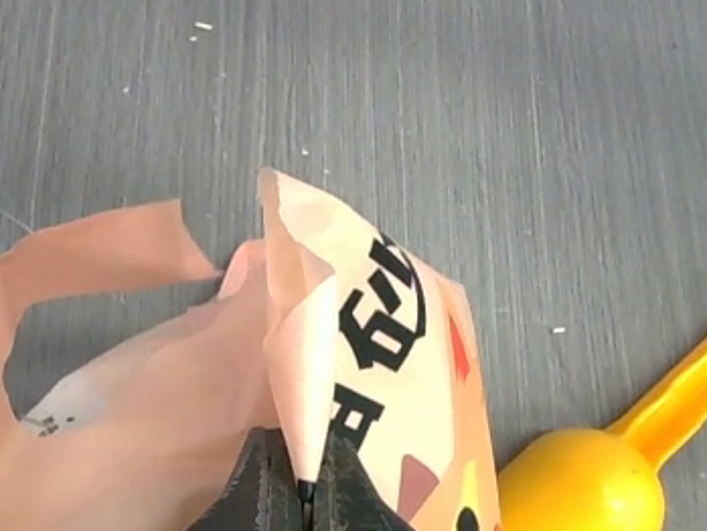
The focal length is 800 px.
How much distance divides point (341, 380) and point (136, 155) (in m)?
0.216

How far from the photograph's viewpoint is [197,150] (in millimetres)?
342

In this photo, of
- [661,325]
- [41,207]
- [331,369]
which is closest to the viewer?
[331,369]

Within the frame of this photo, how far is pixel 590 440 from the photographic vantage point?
12.03 inches

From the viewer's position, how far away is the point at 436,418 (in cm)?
16.9

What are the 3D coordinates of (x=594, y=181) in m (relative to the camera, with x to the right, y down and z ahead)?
(0.116, -0.040, 0.395)

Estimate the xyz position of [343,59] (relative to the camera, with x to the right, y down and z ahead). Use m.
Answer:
(-0.005, -0.094, 0.379)

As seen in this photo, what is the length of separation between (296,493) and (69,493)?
0.056m

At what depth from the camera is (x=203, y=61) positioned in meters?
0.358

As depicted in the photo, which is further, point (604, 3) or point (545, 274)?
point (604, 3)

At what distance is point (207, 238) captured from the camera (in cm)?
32.8

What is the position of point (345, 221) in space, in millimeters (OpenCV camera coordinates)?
(-2, -8, 161)

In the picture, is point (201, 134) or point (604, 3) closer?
point (201, 134)

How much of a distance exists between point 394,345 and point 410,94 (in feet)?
0.799

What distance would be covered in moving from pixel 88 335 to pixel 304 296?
7.77 inches

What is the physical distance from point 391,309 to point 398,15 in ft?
0.887

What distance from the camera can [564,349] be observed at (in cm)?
35.6

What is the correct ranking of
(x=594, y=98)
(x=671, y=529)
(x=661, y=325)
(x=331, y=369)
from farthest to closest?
(x=594, y=98) > (x=661, y=325) > (x=671, y=529) > (x=331, y=369)

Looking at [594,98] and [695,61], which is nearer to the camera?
[594,98]

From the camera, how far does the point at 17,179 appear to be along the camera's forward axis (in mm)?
315

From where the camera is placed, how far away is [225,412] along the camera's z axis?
0.152m

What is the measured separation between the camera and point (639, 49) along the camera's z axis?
0.434 meters

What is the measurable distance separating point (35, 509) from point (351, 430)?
0.200ft
